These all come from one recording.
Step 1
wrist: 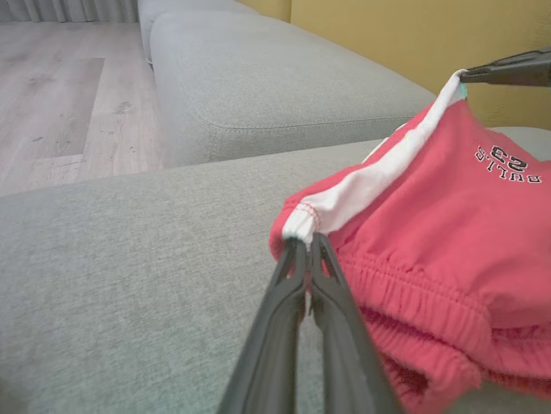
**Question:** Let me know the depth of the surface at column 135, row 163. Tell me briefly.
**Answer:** 91.8 cm or so.

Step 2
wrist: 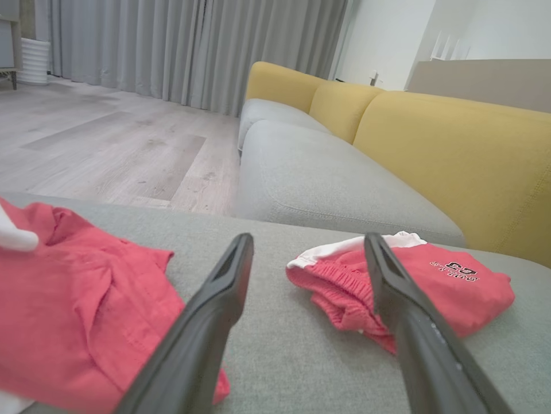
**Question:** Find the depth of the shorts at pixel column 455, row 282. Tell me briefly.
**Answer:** Roughly 24.1 cm.

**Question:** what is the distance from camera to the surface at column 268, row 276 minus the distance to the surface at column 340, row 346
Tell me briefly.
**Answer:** 6.3 cm behind.

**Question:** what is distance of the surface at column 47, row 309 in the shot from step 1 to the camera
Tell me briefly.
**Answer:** 13.4 cm or so.

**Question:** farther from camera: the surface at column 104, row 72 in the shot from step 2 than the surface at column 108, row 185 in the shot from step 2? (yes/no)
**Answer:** yes

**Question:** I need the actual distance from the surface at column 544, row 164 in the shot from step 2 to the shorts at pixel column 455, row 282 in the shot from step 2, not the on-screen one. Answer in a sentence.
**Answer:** I'd say 58.7 cm.

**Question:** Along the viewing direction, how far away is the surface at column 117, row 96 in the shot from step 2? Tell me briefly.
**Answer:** Around 290.1 cm.

